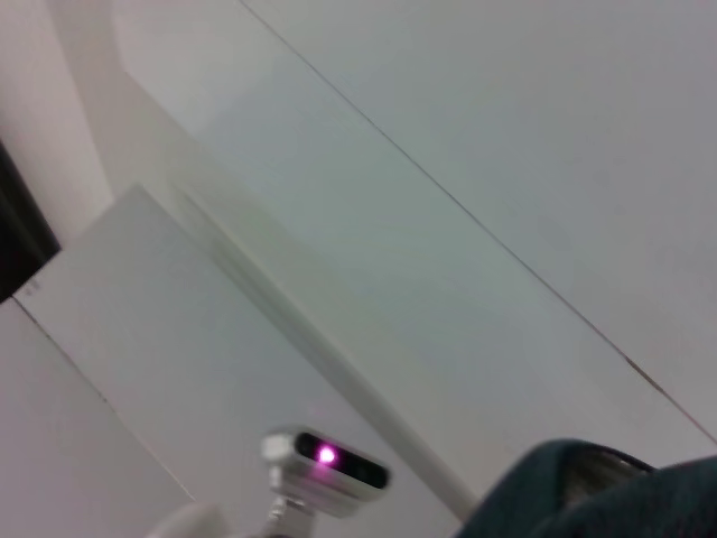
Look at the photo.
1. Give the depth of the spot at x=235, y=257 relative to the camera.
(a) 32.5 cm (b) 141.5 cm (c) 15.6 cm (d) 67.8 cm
(b)
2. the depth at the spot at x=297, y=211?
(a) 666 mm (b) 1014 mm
(b)
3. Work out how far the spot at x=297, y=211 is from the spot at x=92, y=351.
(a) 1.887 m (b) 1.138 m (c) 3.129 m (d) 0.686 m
(d)
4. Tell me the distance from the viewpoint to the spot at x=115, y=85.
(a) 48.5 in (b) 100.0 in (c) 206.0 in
(a)
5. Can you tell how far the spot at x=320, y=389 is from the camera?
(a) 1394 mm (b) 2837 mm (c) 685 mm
(a)
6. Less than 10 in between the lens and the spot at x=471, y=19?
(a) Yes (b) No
(b)
